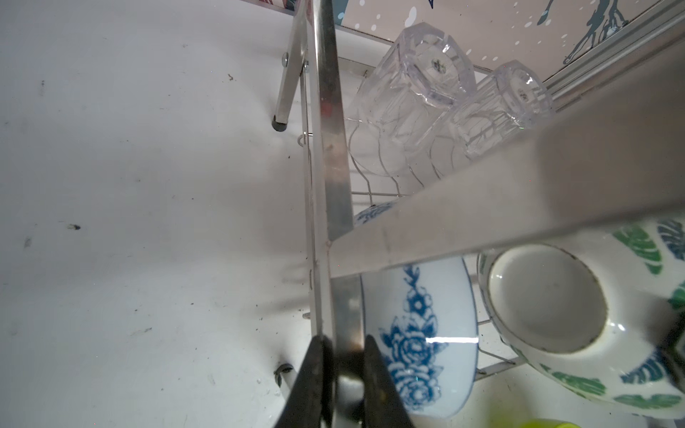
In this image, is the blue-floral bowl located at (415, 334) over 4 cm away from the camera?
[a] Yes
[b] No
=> [a] Yes
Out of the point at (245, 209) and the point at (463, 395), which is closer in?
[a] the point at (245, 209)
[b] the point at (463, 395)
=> [b] the point at (463, 395)
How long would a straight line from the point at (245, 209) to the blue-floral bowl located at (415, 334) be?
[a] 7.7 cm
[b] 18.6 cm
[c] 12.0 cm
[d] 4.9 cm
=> [b] 18.6 cm
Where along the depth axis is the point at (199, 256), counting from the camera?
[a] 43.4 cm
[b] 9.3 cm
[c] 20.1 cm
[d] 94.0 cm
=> [c] 20.1 cm
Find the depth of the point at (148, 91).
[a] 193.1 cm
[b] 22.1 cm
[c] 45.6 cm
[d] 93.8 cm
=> [b] 22.1 cm
